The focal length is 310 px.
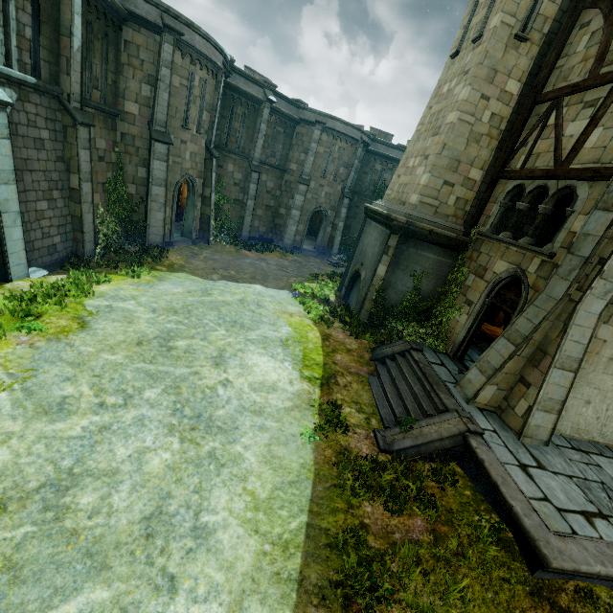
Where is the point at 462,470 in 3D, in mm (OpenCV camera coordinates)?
(3711, 3917, 7309)

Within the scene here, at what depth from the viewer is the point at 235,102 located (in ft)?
63.4

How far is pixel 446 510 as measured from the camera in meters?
6.26

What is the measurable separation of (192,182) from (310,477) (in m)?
17.0

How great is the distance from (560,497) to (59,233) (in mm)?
16697

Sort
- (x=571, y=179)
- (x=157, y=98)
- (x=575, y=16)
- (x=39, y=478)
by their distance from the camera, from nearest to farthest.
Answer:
(x=39, y=478) < (x=571, y=179) < (x=575, y=16) < (x=157, y=98)

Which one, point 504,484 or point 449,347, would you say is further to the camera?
point 449,347

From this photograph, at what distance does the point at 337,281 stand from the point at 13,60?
15.7 meters

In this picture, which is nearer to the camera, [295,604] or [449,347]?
[295,604]

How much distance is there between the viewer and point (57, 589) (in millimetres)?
3840

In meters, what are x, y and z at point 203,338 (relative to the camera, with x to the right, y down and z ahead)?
(-3.08, 0.96, 9.16)

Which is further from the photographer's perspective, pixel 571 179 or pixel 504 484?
pixel 571 179

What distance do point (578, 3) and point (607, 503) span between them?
13.9 metres

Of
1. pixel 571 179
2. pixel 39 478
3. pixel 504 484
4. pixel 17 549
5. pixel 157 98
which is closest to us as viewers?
pixel 17 549

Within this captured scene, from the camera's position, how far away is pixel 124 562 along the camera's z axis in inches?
167

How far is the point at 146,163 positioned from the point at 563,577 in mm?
19615

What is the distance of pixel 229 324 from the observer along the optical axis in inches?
408

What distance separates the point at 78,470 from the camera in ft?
16.8

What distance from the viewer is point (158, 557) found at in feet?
14.5

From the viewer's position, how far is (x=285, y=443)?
6.94 meters

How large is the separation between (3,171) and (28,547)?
9.18 meters

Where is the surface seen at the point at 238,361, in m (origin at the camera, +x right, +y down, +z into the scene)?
(-1.92, 1.57, 8.72)

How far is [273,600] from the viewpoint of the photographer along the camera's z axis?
173 inches
